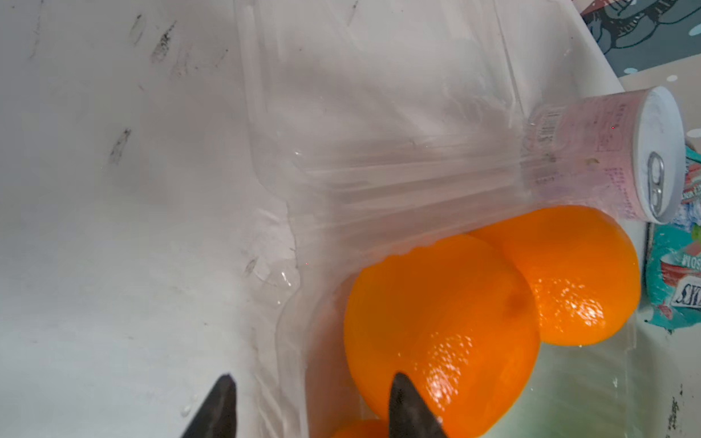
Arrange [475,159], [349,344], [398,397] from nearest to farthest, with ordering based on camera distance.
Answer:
1. [398,397]
2. [349,344]
3. [475,159]

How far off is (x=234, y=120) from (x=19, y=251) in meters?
0.08

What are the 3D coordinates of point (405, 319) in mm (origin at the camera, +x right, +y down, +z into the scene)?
(18, 31, 135)

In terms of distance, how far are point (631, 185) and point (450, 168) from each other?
9.7 centimetres

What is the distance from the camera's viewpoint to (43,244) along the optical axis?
109mm

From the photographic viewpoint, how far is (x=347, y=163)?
17.8 cm

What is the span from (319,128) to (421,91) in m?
0.07

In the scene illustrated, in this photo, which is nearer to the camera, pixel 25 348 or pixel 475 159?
pixel 25 348

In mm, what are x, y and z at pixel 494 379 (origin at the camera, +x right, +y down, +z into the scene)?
(47, 49, 142)

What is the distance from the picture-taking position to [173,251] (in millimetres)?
133

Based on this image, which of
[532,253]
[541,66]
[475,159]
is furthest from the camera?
[541,66]

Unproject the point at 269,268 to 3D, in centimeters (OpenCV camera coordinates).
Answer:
(-3.4, 1.8, 15.8)

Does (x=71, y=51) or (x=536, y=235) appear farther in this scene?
(x=536, y=235)

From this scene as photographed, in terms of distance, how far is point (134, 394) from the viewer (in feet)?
0.43

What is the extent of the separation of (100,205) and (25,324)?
38mm

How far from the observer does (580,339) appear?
0.18m

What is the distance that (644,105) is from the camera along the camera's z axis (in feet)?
0.73

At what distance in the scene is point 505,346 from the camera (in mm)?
141

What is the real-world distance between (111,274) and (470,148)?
19.3cm

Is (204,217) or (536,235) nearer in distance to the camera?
(204,217)

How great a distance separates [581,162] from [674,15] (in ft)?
0.67

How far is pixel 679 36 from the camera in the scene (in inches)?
13.65

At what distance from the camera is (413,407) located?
0.09m
